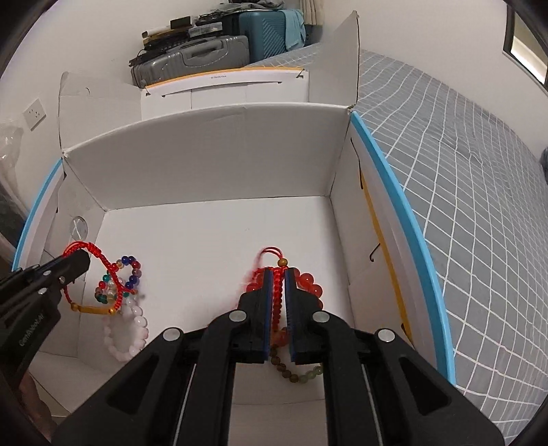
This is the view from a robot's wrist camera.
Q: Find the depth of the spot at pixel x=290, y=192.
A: 24.8 cm
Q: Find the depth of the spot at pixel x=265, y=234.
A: 22.6 cm
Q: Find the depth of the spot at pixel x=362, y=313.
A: 15.9 cm
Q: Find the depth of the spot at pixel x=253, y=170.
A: 21.6 cm
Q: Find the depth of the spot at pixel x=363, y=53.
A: 72.1 cm
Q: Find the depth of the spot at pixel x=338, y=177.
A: 21.2 cm
